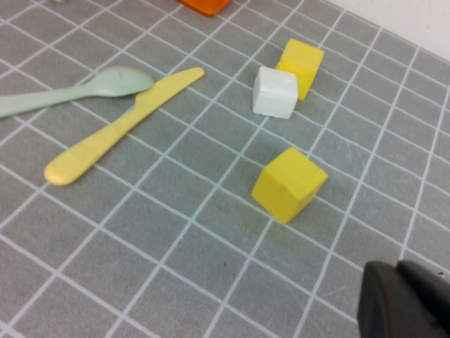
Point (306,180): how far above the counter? approx. 3.6 cm
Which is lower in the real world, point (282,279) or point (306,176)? point (282,279)
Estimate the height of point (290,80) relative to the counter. approx. 2.9 cm
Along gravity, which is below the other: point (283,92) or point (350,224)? point (350,224)
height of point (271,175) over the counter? approx. 3.5 cm
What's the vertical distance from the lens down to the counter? approx. 26.2 cm
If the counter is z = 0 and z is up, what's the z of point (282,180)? approx. 3.6 cm
